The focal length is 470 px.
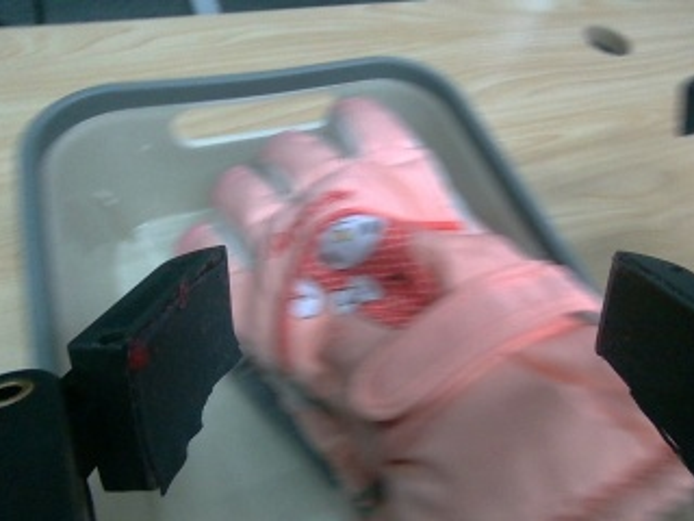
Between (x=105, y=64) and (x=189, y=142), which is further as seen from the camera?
(x=105, y=64)

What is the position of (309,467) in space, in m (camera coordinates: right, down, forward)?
(-0.017, 0.094, 0.215)

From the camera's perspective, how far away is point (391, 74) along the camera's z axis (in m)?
0.25

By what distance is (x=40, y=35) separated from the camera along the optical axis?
0.35 m

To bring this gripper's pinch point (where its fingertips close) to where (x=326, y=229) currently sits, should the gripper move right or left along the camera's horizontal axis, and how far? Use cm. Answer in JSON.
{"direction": "left", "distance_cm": 2.3}

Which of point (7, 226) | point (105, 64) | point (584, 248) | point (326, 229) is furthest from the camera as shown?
point (105, 64)

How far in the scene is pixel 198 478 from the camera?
0.21m

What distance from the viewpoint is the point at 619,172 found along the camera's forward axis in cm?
35.7

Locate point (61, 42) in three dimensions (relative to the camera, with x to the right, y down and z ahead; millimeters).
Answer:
(-203, -156, 345)

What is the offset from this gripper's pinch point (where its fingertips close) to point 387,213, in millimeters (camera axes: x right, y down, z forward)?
(-1, -24, 55)

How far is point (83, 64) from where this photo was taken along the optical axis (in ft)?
1.11

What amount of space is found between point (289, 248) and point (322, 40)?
0.28 metres

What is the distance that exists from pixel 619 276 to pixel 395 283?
0.282ft

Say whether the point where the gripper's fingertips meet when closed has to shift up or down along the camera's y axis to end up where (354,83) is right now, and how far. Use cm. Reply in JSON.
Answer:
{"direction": "up", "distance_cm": 10.0}

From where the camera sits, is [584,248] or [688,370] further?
[584,248]

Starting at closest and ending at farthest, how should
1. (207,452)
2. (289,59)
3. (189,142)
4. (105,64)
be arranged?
1. (207,452)
2. (189,142)
3. (105,64)
4. (289,59)

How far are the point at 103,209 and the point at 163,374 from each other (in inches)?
7.63

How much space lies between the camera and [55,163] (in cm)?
19.8

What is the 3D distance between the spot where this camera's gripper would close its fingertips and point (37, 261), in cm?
13.1

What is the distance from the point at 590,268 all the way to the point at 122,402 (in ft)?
1.00

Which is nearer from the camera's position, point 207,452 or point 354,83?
point 207,452

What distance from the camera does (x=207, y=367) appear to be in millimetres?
91

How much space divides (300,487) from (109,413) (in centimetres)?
16.3

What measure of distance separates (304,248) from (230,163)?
0.11 m

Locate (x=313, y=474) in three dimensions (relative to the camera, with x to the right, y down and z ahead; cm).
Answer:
(-1.5, 9.7, 21.4)

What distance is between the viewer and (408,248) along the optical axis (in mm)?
164

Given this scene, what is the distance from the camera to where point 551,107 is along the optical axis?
1.275 ft
